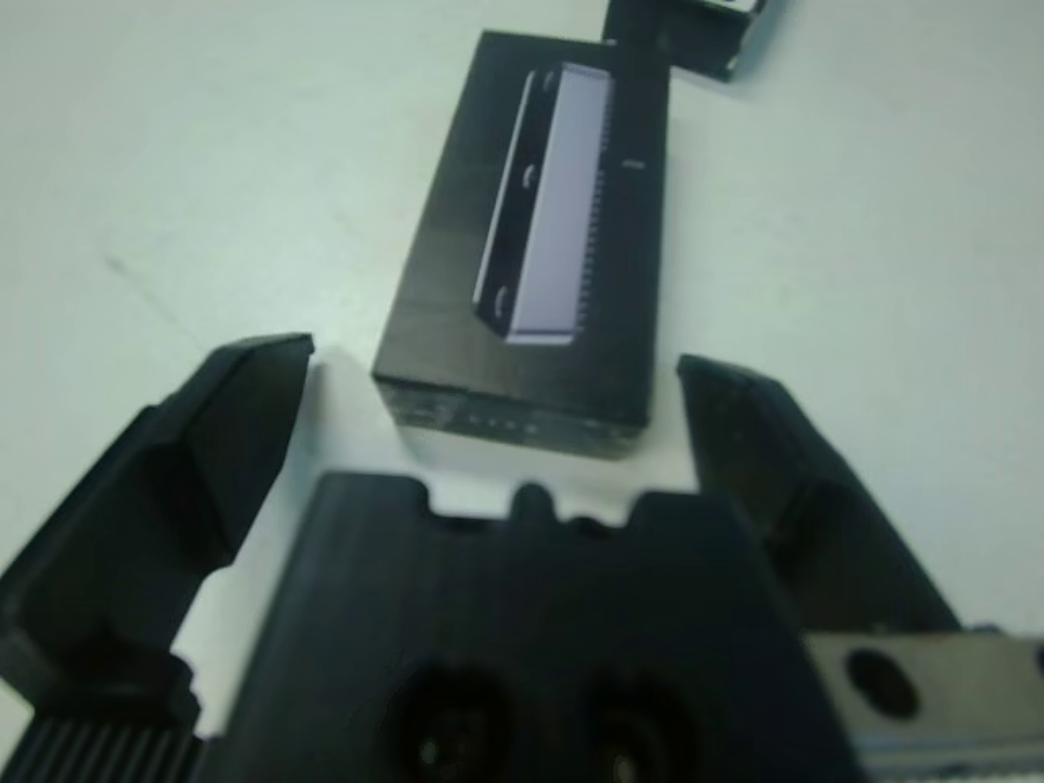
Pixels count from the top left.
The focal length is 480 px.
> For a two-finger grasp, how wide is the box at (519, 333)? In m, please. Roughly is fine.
0.05m
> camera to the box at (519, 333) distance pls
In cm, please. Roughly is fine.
10cm
